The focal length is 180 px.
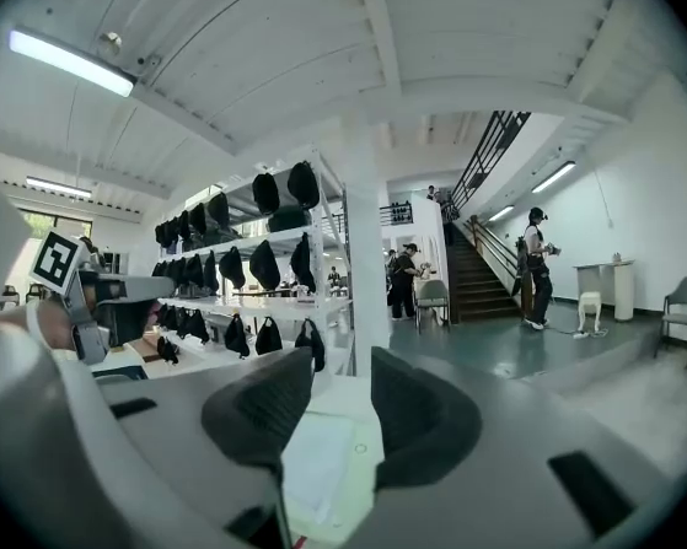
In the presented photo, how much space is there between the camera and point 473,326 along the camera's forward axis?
7.928 ft

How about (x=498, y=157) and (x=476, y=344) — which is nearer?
(x=476, y=344)

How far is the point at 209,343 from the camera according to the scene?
55.17 inches

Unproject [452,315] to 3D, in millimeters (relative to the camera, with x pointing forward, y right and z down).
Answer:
(2675, 1711, 658)

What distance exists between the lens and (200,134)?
1273mm

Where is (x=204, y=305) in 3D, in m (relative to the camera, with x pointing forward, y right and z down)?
(1.136, -0.986, 0.237)

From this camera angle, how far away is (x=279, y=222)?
1.129m

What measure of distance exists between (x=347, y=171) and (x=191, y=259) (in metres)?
1.360

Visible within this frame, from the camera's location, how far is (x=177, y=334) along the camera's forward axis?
1274mm

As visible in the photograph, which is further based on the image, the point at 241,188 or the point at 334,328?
the point at 334,328

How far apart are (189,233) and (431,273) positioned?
332.7 cm

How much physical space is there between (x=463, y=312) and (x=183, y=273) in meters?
3.610

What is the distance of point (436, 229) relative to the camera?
2.817 m

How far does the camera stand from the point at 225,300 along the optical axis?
1369 millimetres

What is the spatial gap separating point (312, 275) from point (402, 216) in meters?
6.306

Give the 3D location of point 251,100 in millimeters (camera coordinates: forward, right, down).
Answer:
(1178, -856, -1605)

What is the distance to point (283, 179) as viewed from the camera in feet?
3.408

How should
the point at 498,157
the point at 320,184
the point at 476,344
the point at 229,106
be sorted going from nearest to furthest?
the point at 320,184 → the point at 229,106 → the point at 476,344 → the point at 498,157

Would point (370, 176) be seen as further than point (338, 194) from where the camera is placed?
No

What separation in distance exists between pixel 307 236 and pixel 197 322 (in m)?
1.063

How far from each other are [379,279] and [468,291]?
2.671 meters

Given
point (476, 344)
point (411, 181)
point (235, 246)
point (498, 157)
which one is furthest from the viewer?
point (411, 181)

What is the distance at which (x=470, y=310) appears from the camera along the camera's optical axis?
2.771 m
